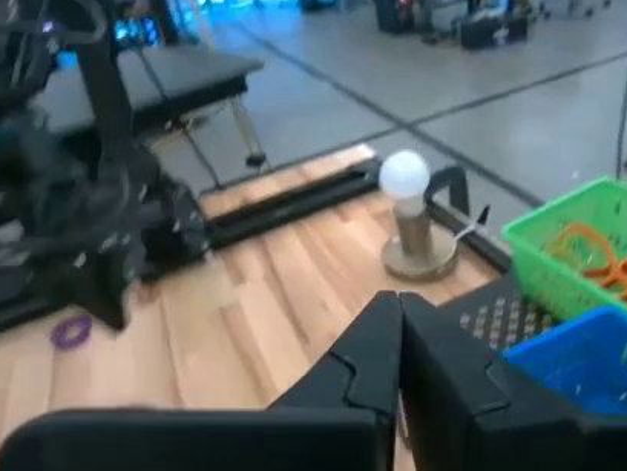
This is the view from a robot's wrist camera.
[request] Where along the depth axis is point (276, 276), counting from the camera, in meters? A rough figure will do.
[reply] about 0.68 m
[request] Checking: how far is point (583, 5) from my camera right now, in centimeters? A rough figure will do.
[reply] about 452 cm
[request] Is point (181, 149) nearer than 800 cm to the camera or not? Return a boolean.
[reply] true
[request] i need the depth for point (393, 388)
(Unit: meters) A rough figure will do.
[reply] about 0.06 m
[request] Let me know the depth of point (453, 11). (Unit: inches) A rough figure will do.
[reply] about 195 in
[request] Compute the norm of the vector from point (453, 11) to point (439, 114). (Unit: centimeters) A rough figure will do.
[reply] about 239 cm
